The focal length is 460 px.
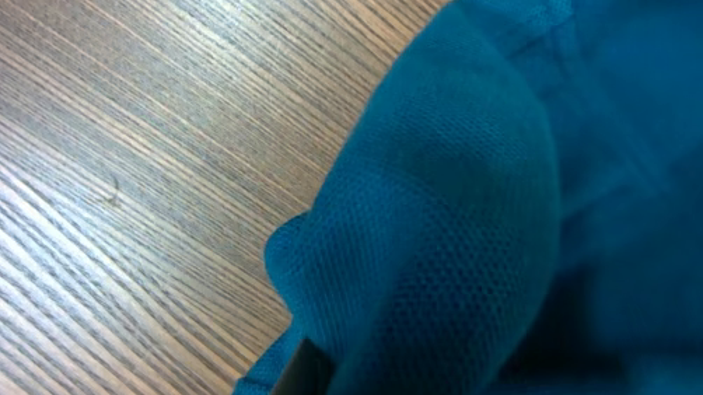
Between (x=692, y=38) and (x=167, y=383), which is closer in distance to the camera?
(x=692, y=38)

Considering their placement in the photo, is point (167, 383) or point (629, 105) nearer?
point (629, 105)

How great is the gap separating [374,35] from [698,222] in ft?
0.46

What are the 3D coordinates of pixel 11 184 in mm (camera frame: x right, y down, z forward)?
(-130, -5, 172)

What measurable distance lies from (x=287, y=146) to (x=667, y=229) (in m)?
0.14

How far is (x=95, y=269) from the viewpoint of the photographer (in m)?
0.18

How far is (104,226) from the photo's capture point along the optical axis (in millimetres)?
174

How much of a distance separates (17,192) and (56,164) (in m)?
0.02

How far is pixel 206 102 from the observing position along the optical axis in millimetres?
167

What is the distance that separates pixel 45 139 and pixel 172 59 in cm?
5.8

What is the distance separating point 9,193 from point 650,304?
0.25 m

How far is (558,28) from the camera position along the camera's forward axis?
14.6cm

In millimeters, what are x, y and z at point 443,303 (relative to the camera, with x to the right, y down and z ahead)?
(15, 17, 74)

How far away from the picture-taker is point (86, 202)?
0.17 metres

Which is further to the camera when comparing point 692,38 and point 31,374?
point 31,374

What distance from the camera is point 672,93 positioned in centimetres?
15.7

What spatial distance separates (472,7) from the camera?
0.14m

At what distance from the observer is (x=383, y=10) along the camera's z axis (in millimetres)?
162

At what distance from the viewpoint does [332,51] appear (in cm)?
16.4

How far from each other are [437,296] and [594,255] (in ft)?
0.40

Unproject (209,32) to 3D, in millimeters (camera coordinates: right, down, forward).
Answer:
(-52, -60, 163)
